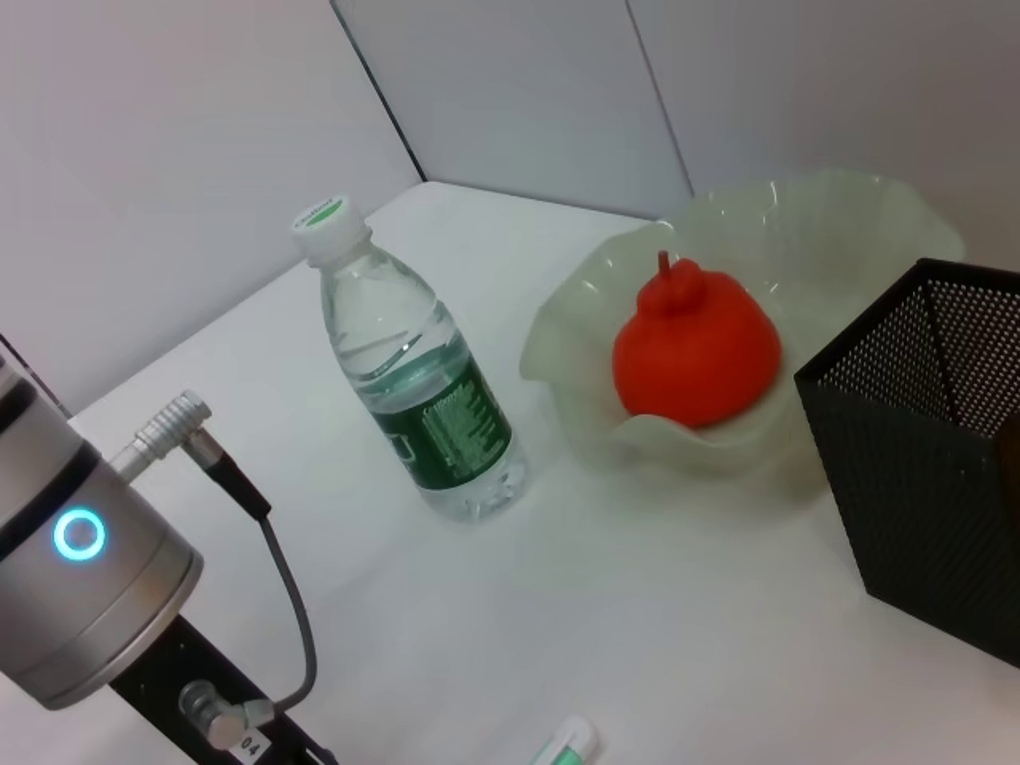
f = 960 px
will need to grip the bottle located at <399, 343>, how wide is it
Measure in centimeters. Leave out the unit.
6

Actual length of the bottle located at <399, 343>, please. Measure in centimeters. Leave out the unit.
18

